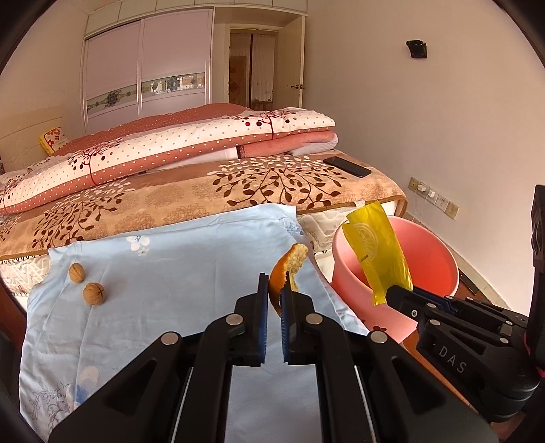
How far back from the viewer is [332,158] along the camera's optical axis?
674mm

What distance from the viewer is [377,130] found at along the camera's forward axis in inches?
55.46

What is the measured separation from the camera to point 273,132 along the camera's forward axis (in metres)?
0.62

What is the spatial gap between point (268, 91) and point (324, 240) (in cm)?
342.6

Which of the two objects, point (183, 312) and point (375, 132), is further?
point (375, 132)

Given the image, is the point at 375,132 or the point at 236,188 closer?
the point at 236,188

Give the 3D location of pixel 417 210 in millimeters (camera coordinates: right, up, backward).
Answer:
(995, 102, -1201)

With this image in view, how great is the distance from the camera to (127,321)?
20.2cm

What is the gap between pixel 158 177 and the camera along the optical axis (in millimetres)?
544

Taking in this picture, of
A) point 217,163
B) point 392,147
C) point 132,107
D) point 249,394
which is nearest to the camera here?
point 249,394

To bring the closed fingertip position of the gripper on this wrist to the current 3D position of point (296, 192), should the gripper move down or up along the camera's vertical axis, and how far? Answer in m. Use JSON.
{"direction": "up", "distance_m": 0.112}

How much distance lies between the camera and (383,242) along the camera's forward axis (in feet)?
0.52

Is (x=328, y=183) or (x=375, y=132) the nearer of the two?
(x=328, y=183)

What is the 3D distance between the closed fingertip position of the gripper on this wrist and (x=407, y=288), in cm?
11.2

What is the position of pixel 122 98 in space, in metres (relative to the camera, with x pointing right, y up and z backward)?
(-1.823, 1.523, -1.700)

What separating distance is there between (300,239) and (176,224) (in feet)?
0.76

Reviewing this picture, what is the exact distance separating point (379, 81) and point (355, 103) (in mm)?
366

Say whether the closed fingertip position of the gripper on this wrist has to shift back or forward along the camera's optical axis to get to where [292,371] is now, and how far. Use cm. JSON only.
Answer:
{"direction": "forward", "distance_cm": 4.4}

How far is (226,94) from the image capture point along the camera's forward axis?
2.58 m

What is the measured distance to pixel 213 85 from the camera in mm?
2319

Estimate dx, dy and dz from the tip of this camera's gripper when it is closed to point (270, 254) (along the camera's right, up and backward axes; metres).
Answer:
(-0.004, -0.011, -0.199)

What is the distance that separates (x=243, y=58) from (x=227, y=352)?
3823 mm

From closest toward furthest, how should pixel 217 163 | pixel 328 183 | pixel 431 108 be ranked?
1. pixel 328 183
2. pixel 217 163
3. pixel 431 108

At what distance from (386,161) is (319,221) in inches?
49.24

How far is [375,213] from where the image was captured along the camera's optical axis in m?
0.16

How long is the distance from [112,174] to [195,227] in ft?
1.39

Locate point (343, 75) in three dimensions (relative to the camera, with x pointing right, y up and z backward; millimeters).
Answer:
(674, 1428, -1547)
